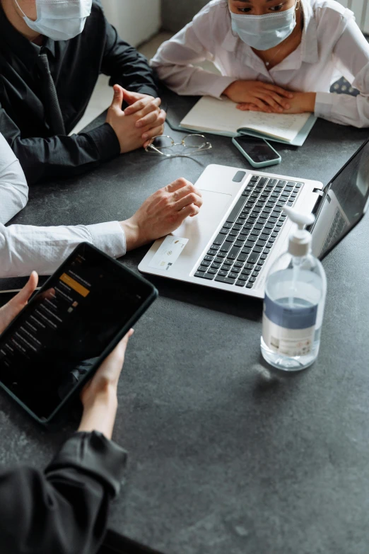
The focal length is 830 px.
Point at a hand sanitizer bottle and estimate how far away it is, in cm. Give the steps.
Location: (293, 302)
Endpoints: (288, 370), (302, 214)
Size in the image = √((302 - 288)² + (370 - 214)²) = 157 px
Physical size ≈ 21.6 cm
Distance = focal length × physical size / size in the image = 830 × 21.6 / 157 = 114.2 cm
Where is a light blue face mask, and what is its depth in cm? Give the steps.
Location: (264, 28)
Endpoints: (233, 32), (295, 24)
Size in the image = √((295 - 233)² + (32 - 24)²) = 63 px
Physical size ≈ 12.3 cm
Distance = focal length × physical size / size in the image = 830 × 12.3 / 63 = 162.0 cm
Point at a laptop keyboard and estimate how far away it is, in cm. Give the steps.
Location: (248, 233)
Endpoints: (217, 281), (282, 180)
Size in the image = √((282 - 217)² + (281 - 180)²) = 120 px
Physical size ≈ 19.5 cm
Distance = focal length × physical size / size in the image = 830 × 19.5 / 120 = 134.9 cm
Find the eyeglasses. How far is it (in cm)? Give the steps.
Location: (185, 144)
Endpoints: (145, 148), (211, 144)
Size in the image = √((211 - 145)² + (148 - 144)²) = 66 px
Physical size ≈ 12.7 cm
Distance = focal length × physical size / size in the image = 830 × 12.7 / 66 = 159.7 cm
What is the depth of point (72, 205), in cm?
147.5
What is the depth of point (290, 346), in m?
1.146
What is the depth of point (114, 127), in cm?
159.1
